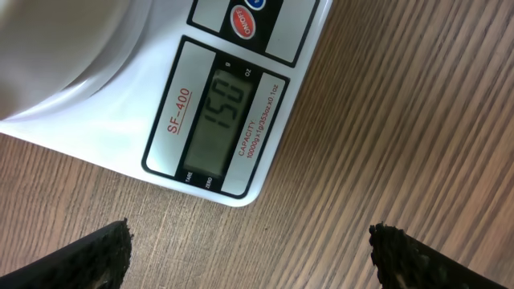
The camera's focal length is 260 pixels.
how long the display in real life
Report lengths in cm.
Looks like 5 centimeters.

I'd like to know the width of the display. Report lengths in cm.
About 2 centimeters, judging by the image.

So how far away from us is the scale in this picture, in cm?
The camera is 13 centimeters from the scale.

